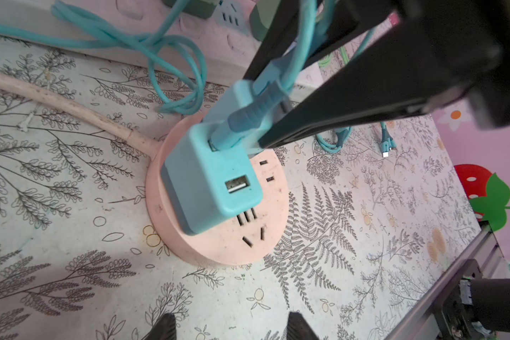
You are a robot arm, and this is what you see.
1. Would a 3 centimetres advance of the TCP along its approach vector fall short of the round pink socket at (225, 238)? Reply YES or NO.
YES
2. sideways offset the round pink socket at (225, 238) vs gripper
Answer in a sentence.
In the left-right direction, the round pink socket at (225, 238) is displaced from the claw by 0.3 centimetres left.
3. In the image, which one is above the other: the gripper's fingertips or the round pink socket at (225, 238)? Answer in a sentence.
The round pink socket at (225, 238) appears above the gripper's fingertips in the image.
